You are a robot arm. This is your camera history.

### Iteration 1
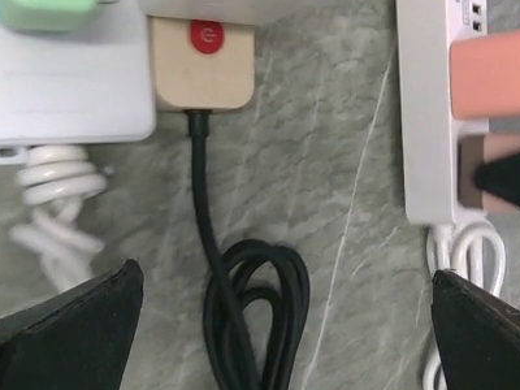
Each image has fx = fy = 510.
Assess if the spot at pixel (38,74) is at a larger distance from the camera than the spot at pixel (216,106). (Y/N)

N

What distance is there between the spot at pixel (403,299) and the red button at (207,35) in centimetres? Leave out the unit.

21.1


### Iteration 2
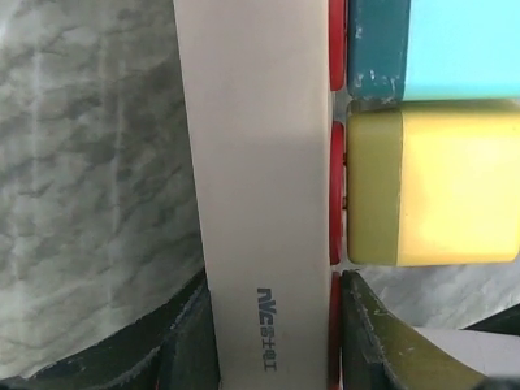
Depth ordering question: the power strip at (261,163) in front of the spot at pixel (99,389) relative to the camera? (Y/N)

N


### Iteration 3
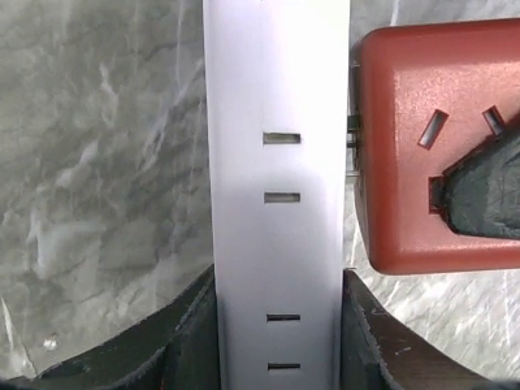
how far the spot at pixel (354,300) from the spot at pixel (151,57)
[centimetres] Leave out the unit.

11.2

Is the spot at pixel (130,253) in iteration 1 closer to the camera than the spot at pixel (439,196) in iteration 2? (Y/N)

N

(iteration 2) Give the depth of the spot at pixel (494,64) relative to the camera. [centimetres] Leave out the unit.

11.0

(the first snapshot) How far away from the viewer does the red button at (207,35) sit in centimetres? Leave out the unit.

22.5

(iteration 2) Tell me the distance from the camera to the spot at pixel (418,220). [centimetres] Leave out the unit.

12.5

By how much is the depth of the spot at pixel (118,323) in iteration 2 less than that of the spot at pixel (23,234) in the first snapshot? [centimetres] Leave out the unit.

5.2

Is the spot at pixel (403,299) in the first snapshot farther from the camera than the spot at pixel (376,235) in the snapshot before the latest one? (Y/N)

Y

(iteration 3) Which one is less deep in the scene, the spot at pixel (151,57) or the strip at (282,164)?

strip at (282,164)

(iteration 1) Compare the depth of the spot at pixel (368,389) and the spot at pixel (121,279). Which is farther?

spot at pixel (368,389)

